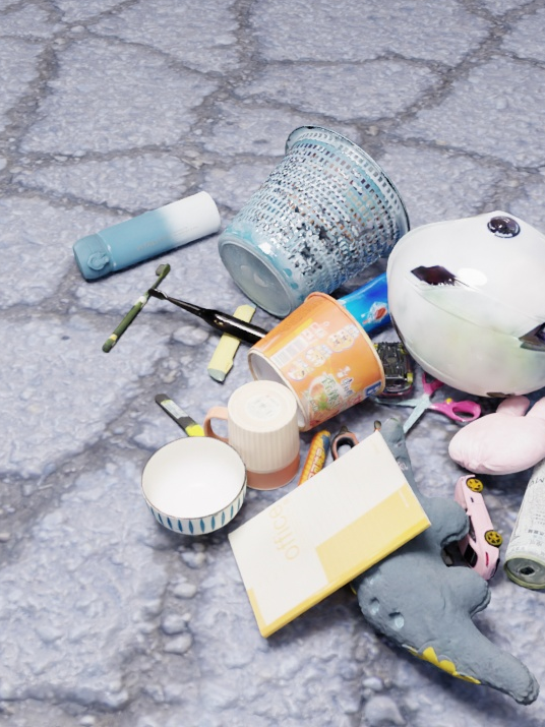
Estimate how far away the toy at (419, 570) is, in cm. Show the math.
Edges: (394, 420), (512, 698)
Actual size across the view ≈ 31.1 cm
Size in pixels = √((512 - 394)² + (698 - 420)²) = 302 px
Focal length ≈ 930 px
Distance = focal length × actual size / size in pixels = 930 × 31.1 / 302 = 95.8 cm
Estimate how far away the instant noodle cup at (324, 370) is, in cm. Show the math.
Edges: (285, 317), (359, 402)
Actual size across the view ≈ 13.8 cm
Size in pixels = √((359 - 285)² + (402 - 317)²) = 113 px
Distance = focal length × actual size / size in pixels = 930 × 13.8 / 113 = 113.6 cm
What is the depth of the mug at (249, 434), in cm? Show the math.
Edges: (256, 380), (256, 489)
Actual size across the view ≈ 12.7 cm
Size in pixels = 489 - 380 = 109 px
Distance = focal length × actual size / size in pixels = 930 × 12.7 / 109 = 108.4 cm
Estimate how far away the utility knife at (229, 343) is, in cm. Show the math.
Edges: (247, 303), (215, 381)
Actual size across the view ≈ 11.3 cm
Size in pixels = √((247 - 215)² + (381 - 303)²) = 84 px
Distance = focal length × actual size / size in pixels = 930 × 11.3 / 84 = 125.1 cm
